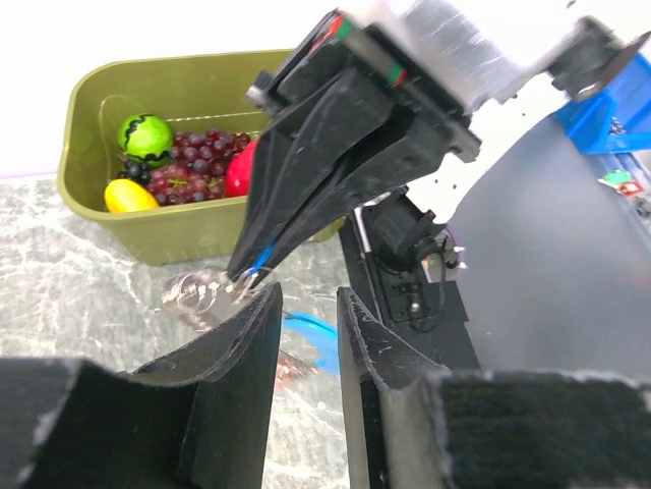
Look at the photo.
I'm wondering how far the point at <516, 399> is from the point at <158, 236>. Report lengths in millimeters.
About 518 millimetres
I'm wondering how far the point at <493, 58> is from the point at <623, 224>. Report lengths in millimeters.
About 769 millimetres
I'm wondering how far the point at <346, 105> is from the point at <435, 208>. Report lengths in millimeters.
About 356 millimetres
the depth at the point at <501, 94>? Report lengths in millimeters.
About 98 millimetres
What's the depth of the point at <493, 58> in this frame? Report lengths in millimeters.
About 91 millimetres
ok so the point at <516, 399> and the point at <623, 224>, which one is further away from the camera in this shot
The point at <623, 224>
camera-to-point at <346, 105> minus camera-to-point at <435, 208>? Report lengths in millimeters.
About -334 millimetres
